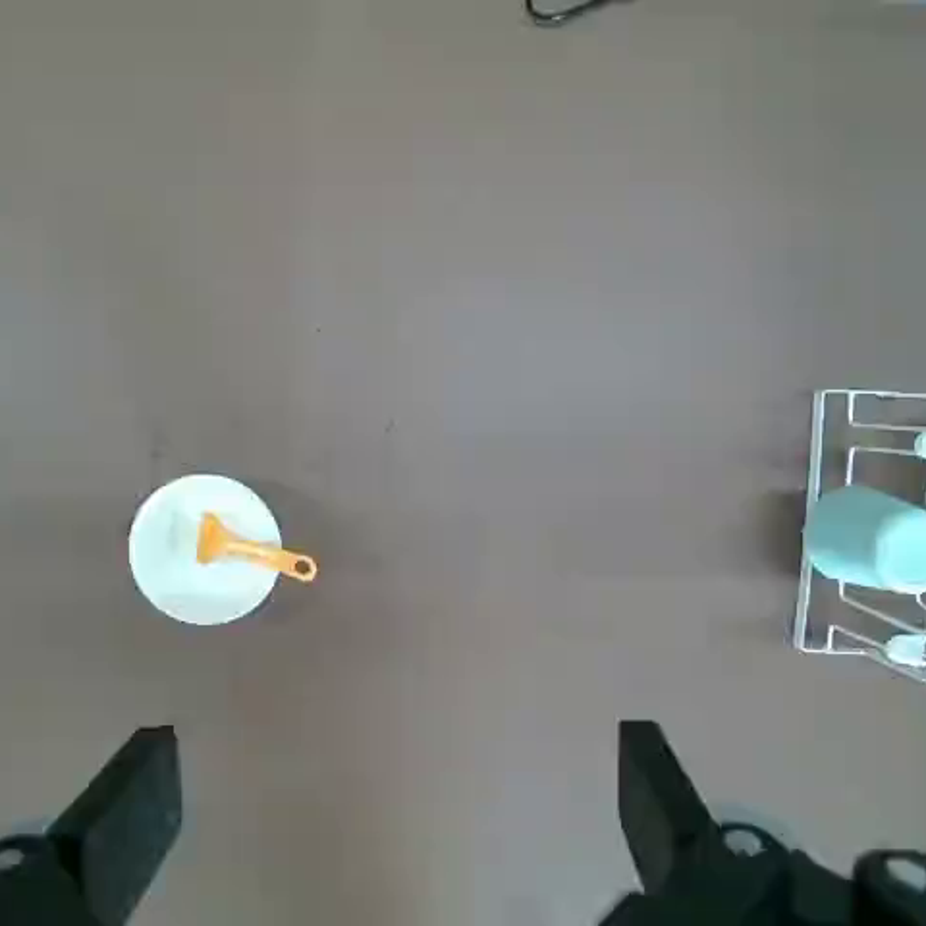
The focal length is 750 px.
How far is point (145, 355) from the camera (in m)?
0.622
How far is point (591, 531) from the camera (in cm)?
64.9
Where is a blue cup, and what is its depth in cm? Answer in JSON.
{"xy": [871, 539], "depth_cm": 55.8}
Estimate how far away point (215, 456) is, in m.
0.630
